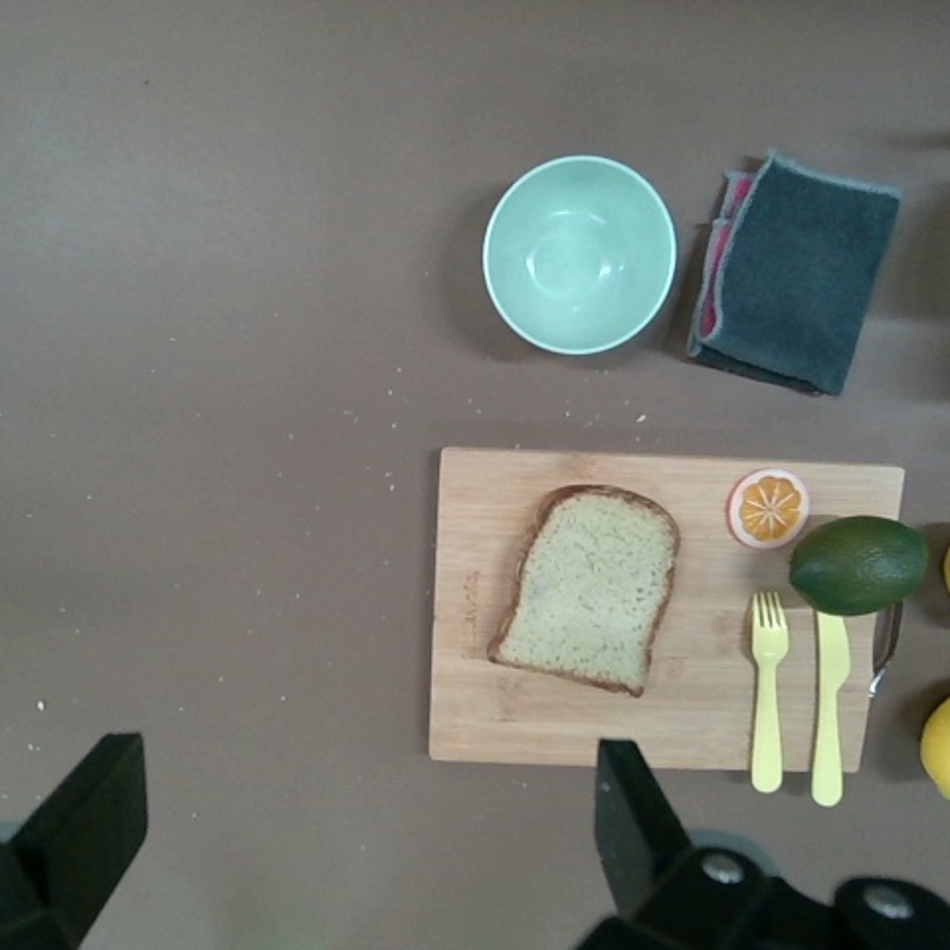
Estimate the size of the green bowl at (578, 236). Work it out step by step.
Real size ≈ 12.0 cm
Edge pixels: (579, 157), (579, 353)
Apparent size = 353 − 157 = 196 px
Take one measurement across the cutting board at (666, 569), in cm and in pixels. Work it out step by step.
Real size ≈ 23.7 cm
Edge pixels: (660, 766), (671, 457)
Apparent size = √((671 − 660)² + (766 − 457)²) = 309 px
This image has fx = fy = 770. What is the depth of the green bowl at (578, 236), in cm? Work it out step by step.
Distance from the camera = focal length × real size ÷ apparent size = 770 × 12.0 ÷ 196 = 47.1 cm
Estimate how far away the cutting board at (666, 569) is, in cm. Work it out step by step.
Distance from the camera = focal length × real size ÷ apparent size = 770 × 23.7 ÷ 309 = 59.1 cm
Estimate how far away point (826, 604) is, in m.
0.50
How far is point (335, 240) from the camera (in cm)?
52.5
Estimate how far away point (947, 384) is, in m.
0.54
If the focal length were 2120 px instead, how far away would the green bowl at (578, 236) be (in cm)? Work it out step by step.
Distance from the camera = focal length × real size ÷ apparent size = 2120 × 12.0 ÷ 196 = 129.8 cm
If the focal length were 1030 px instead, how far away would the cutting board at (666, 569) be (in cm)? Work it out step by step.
Distance from the camera = focal length × real size ÷ apparent size = 1030 × 23.7 ÷ 309 = 79.0 cm
